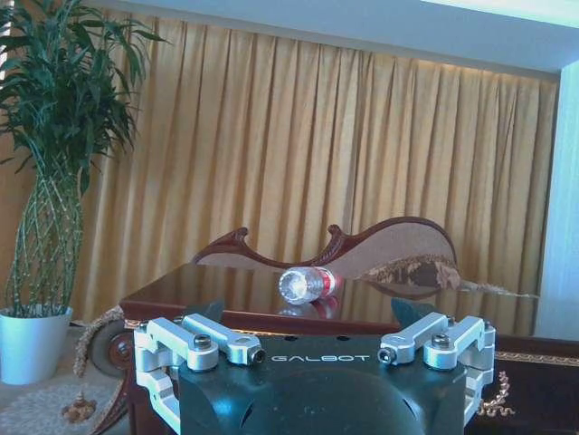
(1) For this image, determine the depth of the point at (485, 171).
Solution: Around 9.5 ft
(2) camera to the point at (366, 21) longer than camera to the point at (480, 278)?
Solution: No
(3) What's the camera's distance to the point at (30, 24)?
Solution: Around 5.9 ft
